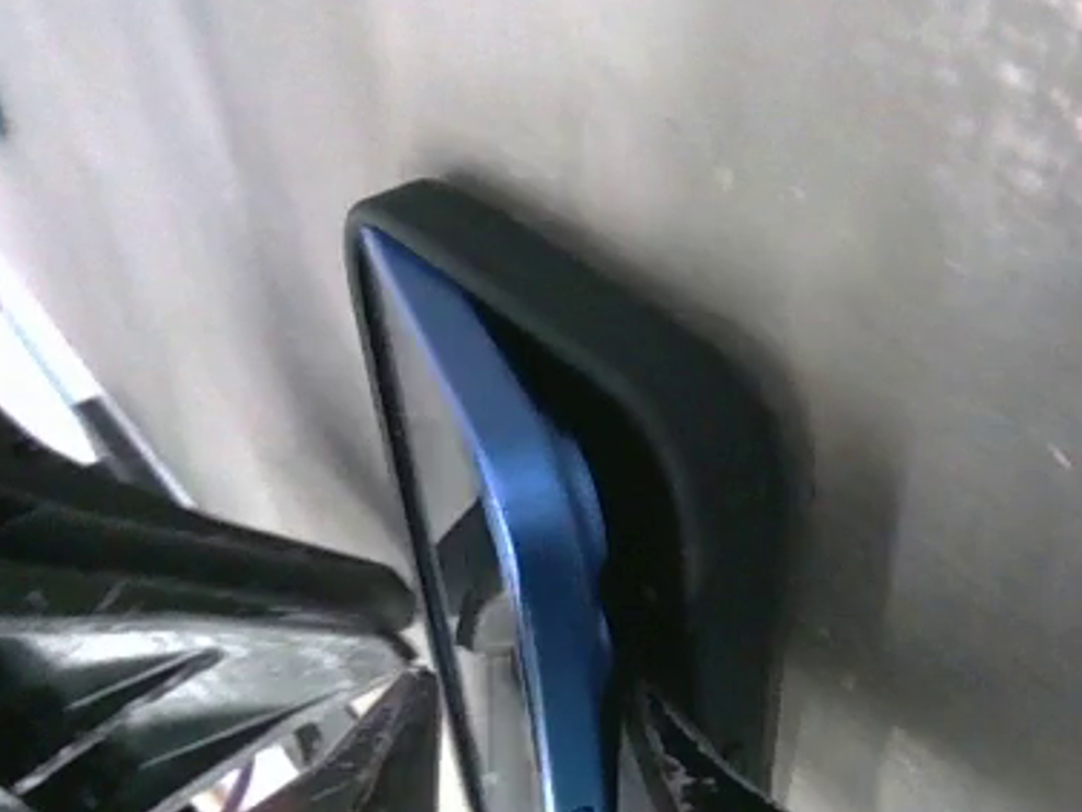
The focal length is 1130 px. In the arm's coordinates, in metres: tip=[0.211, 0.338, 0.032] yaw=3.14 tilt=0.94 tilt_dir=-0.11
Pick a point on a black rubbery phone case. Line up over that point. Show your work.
Black rubbery phone case: at (704, 451)
Spot straight below the gripper: (638, 628)
Offset right in the picture ~ 0.016 m
Offset up in the picture ~ 0.048 m
Picture right, in the arm's axes = (cos(yaw), sin(yaw)) = (cos(3.14), sin(3.14)) = (-1.000, 0.002)
Picture up, in the arm's axes = (-sin(yaw), cos(yaw)) = (-0.002, -1.000)
Move = offset right * picture right + offset up * picture up = 0.016 * (-1.000, 0.002) + 0.048 * (-0.002, -1.000) = (-0.016, -0.048) m
New position = tip + move = (0.211, 0.338) + (-0.016, -0.048) = (0.195, 0.290) m
Distance to move = sqrt((-0.016)**2 + (-0.048)**2) = 0.051 m
Lined up before moving (within 0.02 m)? 0.051 >= 0.02, so no
